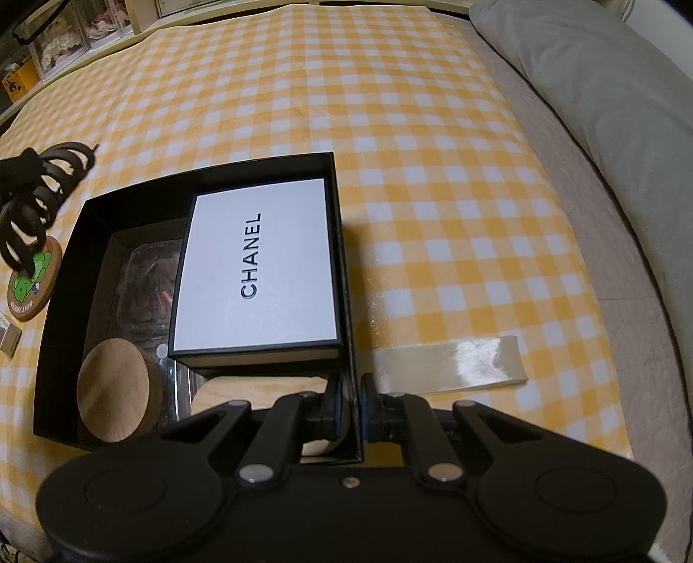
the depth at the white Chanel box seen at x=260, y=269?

roughly 16.9 centimeters

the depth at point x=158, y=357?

roughly 18.2 centimeters

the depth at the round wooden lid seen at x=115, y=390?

roughly 15.1 centimeters

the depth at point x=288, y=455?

roughly 6.2 centimeters

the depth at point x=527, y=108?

roughly 32.3 centimeters

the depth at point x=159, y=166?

roughly 26.5 centimeters

